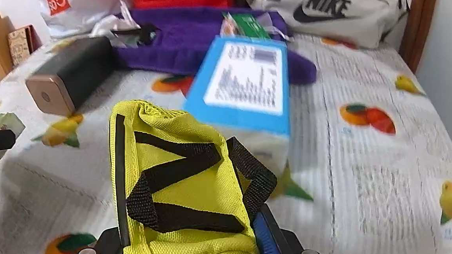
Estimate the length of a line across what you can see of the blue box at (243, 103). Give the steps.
Actual size ≈ 8.5 cm
Edge pixels: (186, 99), (289, 108)
Size in the image = √((289 - 186)² + (108 - 99)²) = 103 px
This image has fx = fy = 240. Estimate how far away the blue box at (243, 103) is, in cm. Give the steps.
Depth = focal length · actual size / size in the image = 240 · 8.5 / 103 = 19.8 cm
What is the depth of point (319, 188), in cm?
19.4
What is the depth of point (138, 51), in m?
0.326
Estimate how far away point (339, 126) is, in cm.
24.2
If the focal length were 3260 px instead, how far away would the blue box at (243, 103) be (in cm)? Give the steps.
Depth = focal length · actual size / size in the image = 3260 · 8.5 / 103 = 269.0 cm
